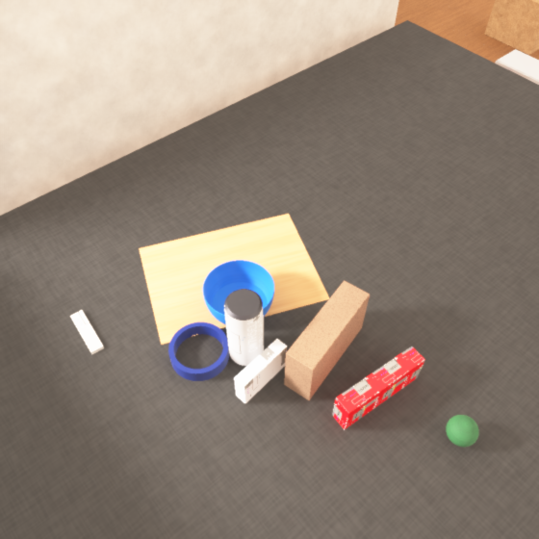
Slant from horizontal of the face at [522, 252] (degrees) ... 0°
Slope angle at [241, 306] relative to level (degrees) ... 0°
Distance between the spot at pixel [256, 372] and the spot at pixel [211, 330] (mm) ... 126 mm
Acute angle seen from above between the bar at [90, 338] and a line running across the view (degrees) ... 55°
